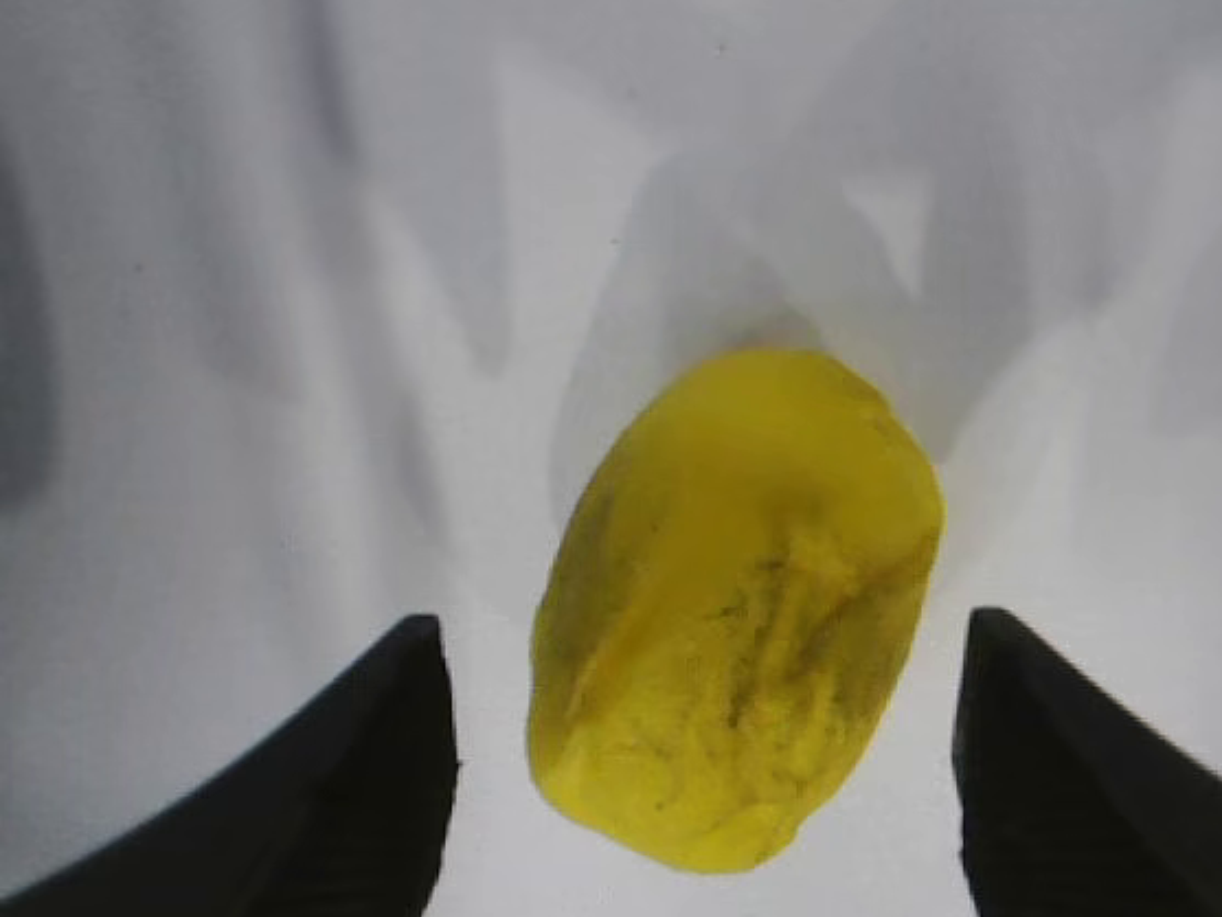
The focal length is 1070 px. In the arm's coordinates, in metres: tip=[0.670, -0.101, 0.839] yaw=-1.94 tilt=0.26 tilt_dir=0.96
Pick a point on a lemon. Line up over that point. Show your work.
Lemon: pixel (733, 610)
Where the gripper would land: (707, 661)
Gap right in the picture ≈ 0.002 m
Gap up in the picture ≈ 0.006 m
Picture right, in the arm's axes = (cos(yaw), sin(yaw)) = (cos(-1.94), sin(-1.94)) = (-0.361, -0.933)
Picture up, in the arm's axes = (-sin(yaw), cos(yaw)) = (0.933, -0.361)
Move = gap right × picture right + gap up × picture up = 0.002 × (-0.361, -0.933) + 0.006 × (0.933, -0.361) = (0.005, -0.004) m
Goal = tip + move = (0.670, -0.101) + (0.005, -0.004) = (0.675, -0.105) m
Distance to move = √(0.005² + (-0.004)²) = 0.006 m
Lined up before the move (within 0.02 m)? 0.006 < 0.02, so yes
